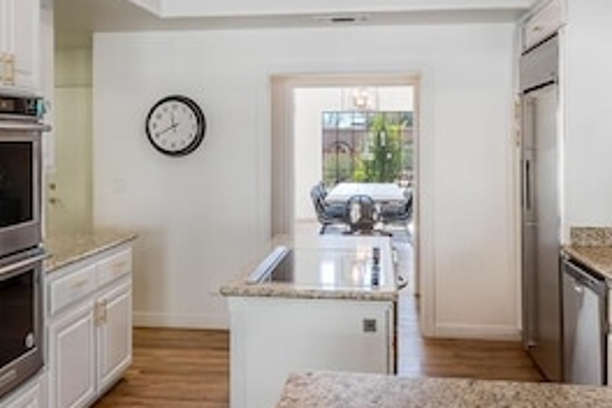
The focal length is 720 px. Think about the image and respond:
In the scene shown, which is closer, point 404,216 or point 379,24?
point 379,24

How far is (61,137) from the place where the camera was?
5.95 m

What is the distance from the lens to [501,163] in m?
5.21

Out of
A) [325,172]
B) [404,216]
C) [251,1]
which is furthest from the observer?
[325,172]

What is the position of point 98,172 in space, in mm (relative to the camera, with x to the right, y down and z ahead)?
(-1629, -258, 5584)

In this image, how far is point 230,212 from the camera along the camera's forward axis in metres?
5.52

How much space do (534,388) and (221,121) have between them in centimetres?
409

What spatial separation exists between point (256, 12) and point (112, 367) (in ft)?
7.76

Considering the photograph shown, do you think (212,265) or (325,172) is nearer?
(212,265)

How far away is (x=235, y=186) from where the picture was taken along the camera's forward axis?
5.49 meters

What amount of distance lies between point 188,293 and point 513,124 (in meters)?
2.72

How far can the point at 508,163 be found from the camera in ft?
17.1

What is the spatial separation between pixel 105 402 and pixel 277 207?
2562 millimetres

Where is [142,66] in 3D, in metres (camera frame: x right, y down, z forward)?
(-1.27, -1.07, 5.43)

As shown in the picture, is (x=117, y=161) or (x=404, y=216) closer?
(x=117, y=161)

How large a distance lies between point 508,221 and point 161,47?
9.46ft

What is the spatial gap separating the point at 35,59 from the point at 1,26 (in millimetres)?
297

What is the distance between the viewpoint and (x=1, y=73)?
282 centimetres

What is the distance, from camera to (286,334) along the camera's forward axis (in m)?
2.86

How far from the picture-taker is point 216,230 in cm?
554

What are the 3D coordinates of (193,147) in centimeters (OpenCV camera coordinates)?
(-86, -45, 543)

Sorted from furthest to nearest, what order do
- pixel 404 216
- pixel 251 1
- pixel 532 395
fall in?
1. pixel 404 216
2. pixel 251 1
3. pixel 532 395

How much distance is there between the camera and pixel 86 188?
232 inches
